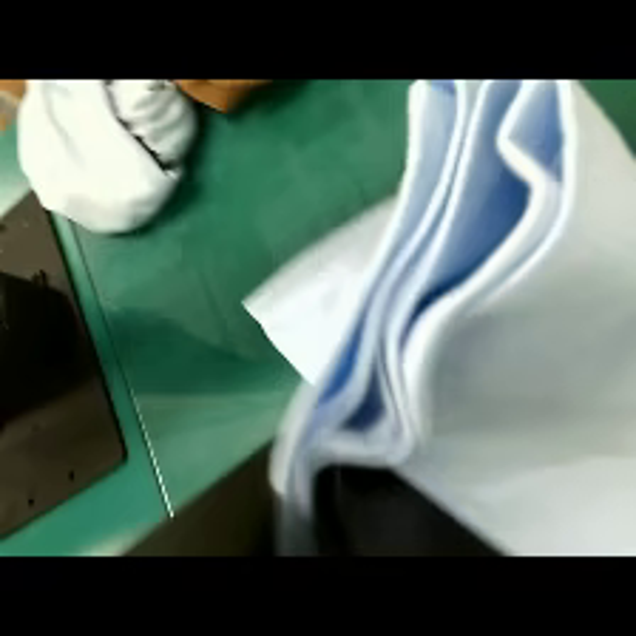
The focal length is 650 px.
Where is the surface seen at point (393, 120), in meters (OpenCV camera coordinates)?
(0.083, -0.165, 0.461)

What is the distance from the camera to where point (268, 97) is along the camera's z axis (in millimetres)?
523

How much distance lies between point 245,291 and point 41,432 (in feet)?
0.81

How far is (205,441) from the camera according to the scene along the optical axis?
50.5cm

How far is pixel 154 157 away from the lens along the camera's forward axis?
0.55 m

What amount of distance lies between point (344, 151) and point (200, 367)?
0.20 meters

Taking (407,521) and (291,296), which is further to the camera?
(291,296)

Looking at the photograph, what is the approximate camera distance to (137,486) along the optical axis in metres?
0.54

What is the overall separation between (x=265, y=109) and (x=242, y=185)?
6.4 cm

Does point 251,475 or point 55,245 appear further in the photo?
point 55,245

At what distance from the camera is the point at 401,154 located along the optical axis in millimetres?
453

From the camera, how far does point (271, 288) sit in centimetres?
48.6

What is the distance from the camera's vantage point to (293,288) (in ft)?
1.55

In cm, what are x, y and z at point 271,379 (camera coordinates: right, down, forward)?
(-0.4, 1.9, 48.2)

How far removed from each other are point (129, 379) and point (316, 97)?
10.82 inches

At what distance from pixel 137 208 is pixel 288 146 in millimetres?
142

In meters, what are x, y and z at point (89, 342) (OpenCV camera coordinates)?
(-0.167, -0.010, 0.583)

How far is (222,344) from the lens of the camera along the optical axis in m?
0.51

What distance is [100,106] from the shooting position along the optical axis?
0.56 m

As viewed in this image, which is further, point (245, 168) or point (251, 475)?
point (245, 168)

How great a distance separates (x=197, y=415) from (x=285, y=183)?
0.637 ft
